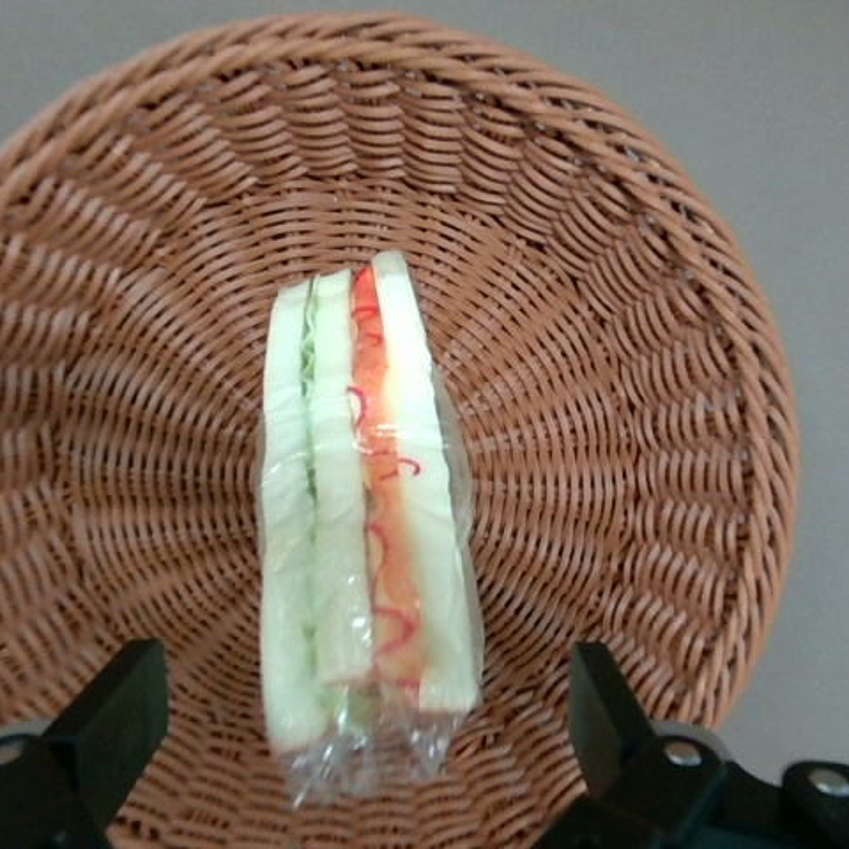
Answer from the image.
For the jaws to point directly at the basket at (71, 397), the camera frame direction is up.
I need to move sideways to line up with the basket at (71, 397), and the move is twelve centimetres left.
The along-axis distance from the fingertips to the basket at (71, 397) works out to ten centimetres.
